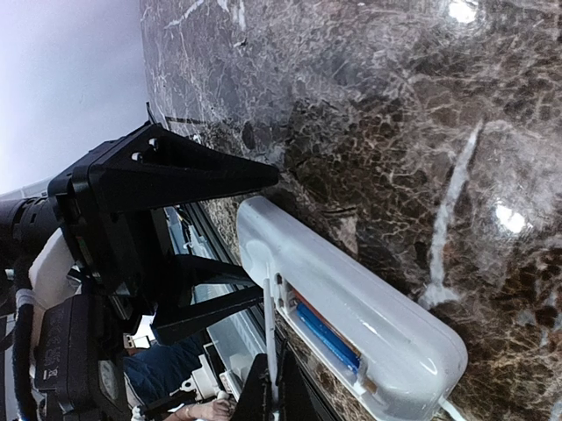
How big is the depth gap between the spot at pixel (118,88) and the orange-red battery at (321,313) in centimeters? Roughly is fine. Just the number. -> 44
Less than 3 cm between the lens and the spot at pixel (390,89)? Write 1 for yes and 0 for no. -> 0
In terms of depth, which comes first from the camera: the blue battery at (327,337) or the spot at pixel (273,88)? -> blue battery at (327,337)
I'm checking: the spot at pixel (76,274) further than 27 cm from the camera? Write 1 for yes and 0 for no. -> 0
